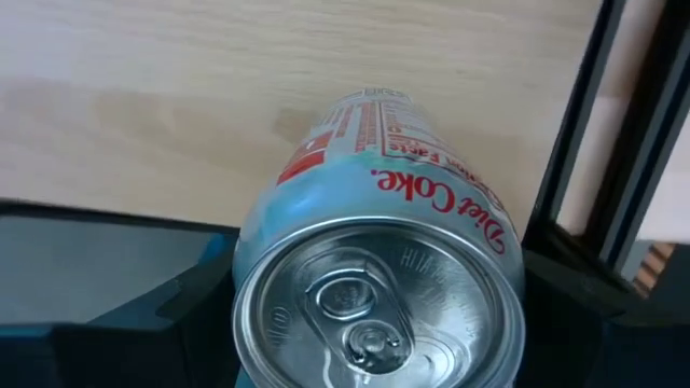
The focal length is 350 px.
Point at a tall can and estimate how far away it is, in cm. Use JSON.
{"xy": [377, 269], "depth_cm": 6.8}
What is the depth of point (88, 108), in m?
0.182
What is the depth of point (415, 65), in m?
0.173
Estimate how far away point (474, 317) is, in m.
0.071
